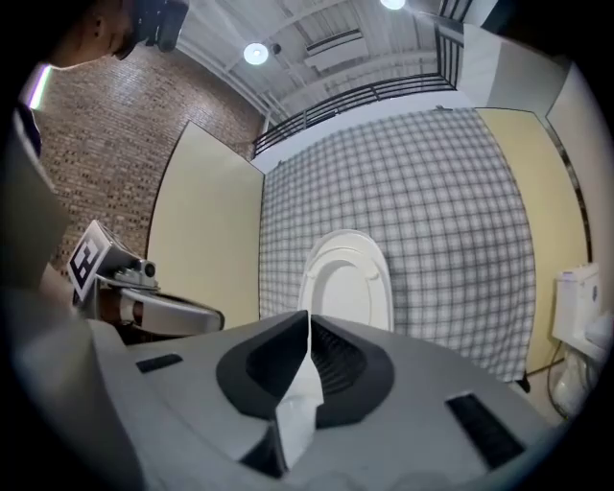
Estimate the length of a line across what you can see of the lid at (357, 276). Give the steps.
True size ≈ 34.1 cm
Endpoints: (305, 266), (391, 284)
Apparent size = √((391 - 305)² + (284 - 266)²) = 88 px
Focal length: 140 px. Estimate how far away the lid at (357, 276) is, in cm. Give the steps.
Distance = focal length × true size / apparent size = 140 × 34.1 / 88 = 54.2 cm
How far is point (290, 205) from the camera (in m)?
1.118
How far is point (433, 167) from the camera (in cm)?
58.1
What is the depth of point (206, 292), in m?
0.840
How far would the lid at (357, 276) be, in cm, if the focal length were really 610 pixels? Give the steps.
Distance = focal length × true size / apparent size = 610 × 34.1 / 88 = 236.4 cm
